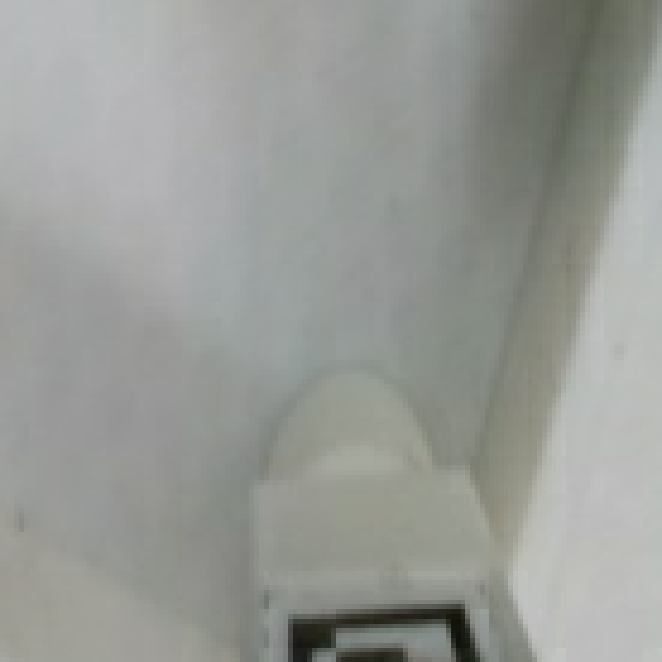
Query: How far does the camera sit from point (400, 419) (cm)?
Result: 12.8
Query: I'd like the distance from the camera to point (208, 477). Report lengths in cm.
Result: 13.6
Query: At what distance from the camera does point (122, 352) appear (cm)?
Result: 13.4
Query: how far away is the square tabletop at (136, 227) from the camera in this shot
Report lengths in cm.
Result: 13.1
